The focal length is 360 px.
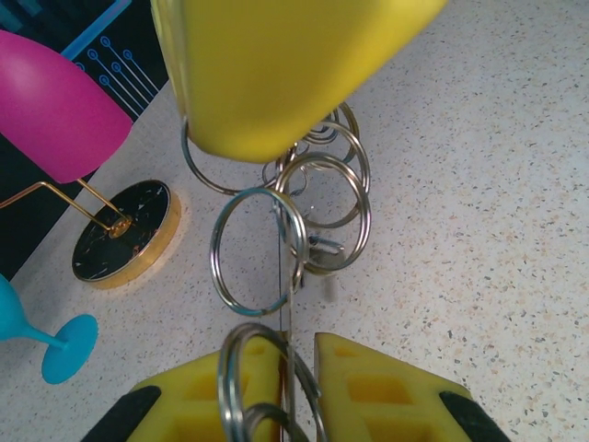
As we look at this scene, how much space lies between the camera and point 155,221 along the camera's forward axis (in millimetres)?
424

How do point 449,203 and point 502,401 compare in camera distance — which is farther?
point 449,203

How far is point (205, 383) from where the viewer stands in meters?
0.071

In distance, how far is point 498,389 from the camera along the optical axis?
0.688ft

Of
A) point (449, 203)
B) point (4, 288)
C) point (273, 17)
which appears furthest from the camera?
point (4, 288)

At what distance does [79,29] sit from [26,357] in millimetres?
515

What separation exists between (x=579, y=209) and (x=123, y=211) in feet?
1.567

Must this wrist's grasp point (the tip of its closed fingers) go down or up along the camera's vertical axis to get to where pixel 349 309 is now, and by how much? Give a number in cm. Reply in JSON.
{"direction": "down", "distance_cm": 3.5}

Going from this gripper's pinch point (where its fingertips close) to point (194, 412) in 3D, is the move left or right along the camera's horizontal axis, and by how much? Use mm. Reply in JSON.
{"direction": "left", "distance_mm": 18}

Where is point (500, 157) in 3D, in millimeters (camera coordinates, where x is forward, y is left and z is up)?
(301, -174, 54)

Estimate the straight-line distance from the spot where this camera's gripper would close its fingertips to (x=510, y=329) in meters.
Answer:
0.192

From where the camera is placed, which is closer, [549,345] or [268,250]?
[549,345]

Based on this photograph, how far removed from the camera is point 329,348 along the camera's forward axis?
79 mm

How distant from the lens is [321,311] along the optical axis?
0.289 metres

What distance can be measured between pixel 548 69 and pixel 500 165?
123 millimetres

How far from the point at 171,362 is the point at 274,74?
1.076ft

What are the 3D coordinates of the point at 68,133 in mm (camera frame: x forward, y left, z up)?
(268, 171, 66)

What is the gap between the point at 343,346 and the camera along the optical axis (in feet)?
0.267

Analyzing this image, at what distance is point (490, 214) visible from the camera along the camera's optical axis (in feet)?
0.902

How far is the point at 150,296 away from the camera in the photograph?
1.260 ft

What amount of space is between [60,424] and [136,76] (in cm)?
59.0

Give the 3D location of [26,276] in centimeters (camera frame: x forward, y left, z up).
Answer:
(52.0, 39.4, -8.2)

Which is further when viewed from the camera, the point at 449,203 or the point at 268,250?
the point at 268,250

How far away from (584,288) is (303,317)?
0.628ft

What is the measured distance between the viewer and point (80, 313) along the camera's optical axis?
0.417 m

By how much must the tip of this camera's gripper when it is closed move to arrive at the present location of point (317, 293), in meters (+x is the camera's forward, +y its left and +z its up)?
(0.207, -0.018, -0.027)

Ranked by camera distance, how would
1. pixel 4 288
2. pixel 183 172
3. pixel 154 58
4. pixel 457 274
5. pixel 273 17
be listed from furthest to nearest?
pixel 154 58 → pixel 183 172 → pixel 4 288 → pixel 457 274 → pixel 273 17
